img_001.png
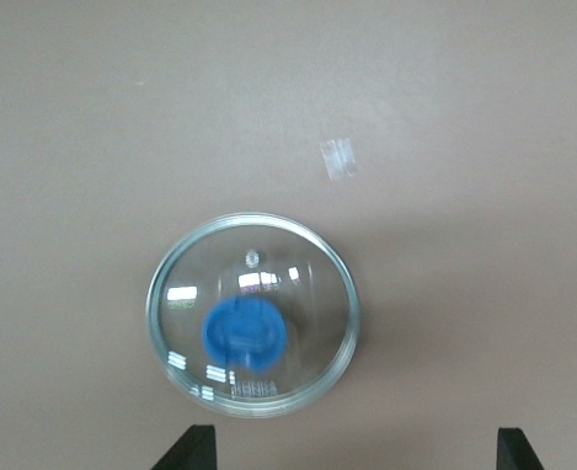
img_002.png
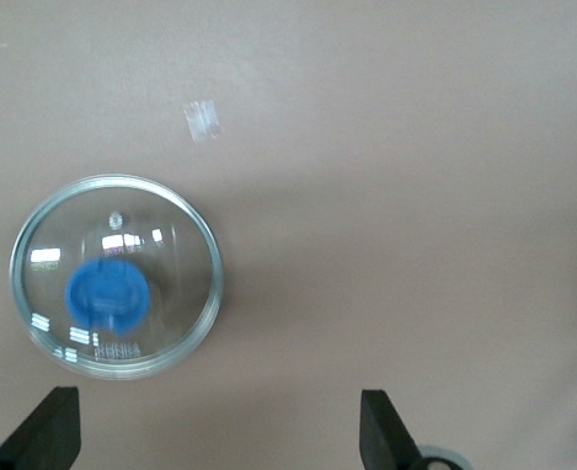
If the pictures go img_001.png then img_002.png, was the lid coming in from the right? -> Yes.
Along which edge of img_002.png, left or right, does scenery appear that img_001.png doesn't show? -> Right.
